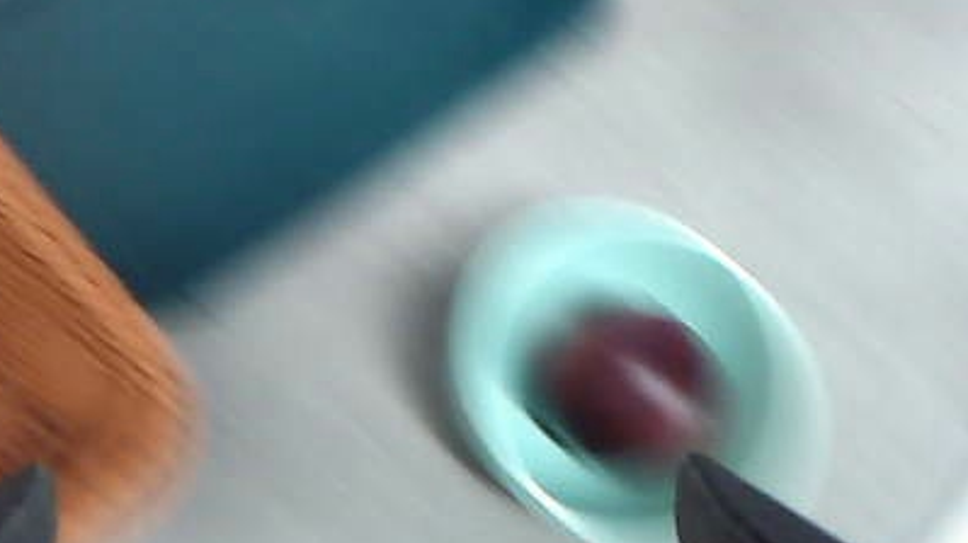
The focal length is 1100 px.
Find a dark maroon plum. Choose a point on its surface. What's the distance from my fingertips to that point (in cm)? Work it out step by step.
Where the fingertips would meet: pixel (379, 491), depth ~ 12.3 cm
Dark maroon plum: pixel (629, 384), depth ~ 37.5 cm
Forward = object depth - fingertip depth = 37.5 - 12.3 = 25.2 cm
Right of the fingertips ~ 8.7 cm
Down from the fingertips ~ 2.4 cm
Distance = sqrt(forward**2 + right**2 + down**2) = sqrt(25.2**2 + 8.7**2 + 2.4**2) = 26.8 cm
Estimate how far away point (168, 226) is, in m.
0.415
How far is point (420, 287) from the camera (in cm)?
43.1
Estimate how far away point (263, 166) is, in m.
0.434
